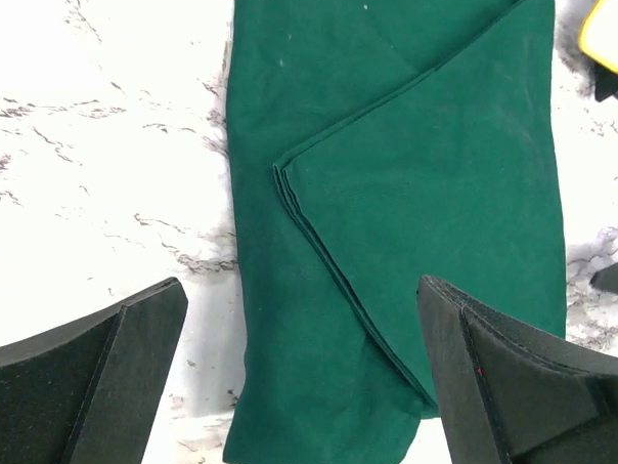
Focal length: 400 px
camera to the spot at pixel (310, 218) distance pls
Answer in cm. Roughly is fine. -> 23
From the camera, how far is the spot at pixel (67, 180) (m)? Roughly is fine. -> 0.23
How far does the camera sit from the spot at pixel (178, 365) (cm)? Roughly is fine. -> 25
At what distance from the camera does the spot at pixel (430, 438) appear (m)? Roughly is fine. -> 0.33
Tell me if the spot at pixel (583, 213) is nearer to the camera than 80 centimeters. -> Yes.
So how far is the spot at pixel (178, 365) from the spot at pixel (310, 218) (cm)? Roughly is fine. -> 13
